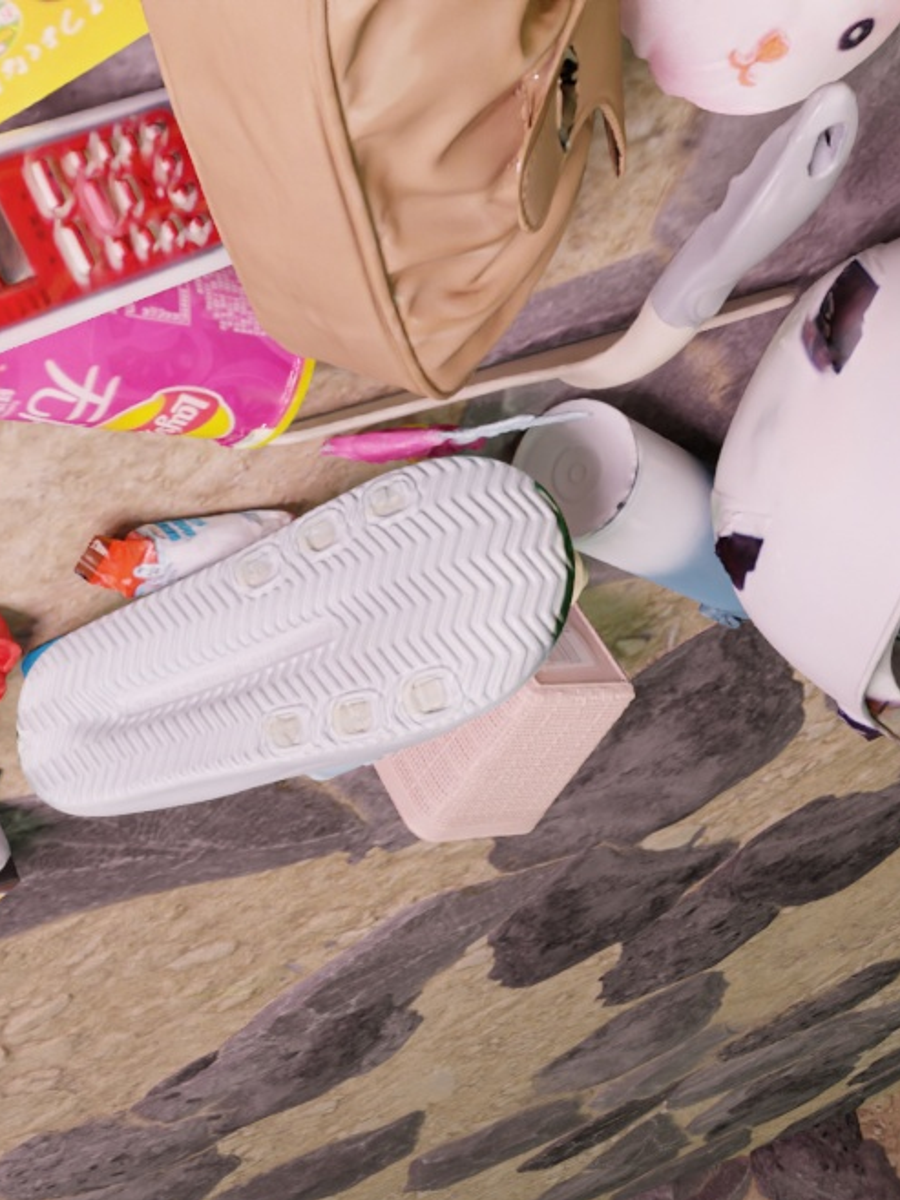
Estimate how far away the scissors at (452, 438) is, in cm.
65.6
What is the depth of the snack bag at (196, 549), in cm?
69.8
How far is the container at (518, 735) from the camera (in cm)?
86.4
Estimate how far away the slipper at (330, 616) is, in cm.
68.0
